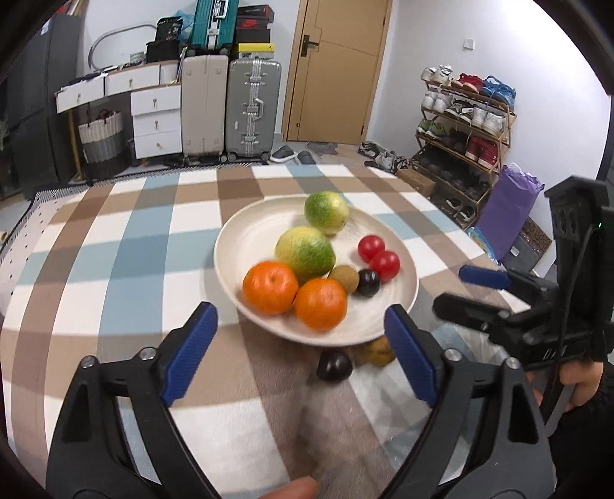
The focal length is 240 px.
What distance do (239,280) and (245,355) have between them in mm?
70

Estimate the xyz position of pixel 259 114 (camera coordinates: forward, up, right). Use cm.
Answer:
(138.9, 82.9, -26.8)

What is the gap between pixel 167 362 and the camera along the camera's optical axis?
61mm

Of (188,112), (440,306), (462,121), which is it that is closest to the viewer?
(440,306)

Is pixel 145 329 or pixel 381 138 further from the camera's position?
pixel 381 138

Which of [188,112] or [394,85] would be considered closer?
[188,112]

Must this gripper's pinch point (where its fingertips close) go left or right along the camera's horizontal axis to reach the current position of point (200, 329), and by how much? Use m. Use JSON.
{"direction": "left", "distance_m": 0.041}

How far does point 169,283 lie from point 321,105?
223.6 centimetres

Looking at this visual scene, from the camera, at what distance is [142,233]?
0.239m

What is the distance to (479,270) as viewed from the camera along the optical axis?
187mm

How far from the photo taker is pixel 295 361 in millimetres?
160

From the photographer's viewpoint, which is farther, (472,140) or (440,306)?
(472,140)

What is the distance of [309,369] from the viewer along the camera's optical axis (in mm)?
156

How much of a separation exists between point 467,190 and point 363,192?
1244 millimetres

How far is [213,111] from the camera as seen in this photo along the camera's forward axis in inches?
51.14

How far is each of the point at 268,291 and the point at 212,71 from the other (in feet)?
5.018

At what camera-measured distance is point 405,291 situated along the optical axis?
0.207 meters

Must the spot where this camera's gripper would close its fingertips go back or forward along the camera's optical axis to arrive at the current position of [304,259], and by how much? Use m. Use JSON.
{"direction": "forward", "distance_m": 0.058}

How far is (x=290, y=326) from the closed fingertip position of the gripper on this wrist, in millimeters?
58

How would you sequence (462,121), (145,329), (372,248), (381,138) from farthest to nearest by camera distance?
(381,138), (462,121), (372,248), (145,329)

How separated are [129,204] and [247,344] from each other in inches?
10.96

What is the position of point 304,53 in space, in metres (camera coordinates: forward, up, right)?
(1.580, 1.626, 0.034)

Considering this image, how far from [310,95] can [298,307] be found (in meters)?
2.199

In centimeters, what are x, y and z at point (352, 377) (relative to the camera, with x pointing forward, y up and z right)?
(15.3, -10.3, 4.0)

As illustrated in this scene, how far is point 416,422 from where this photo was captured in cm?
12.1

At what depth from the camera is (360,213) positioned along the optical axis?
11.39 inches

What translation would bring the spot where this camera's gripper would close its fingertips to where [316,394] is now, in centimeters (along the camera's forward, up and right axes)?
(1.0, -7.4, 1.1)
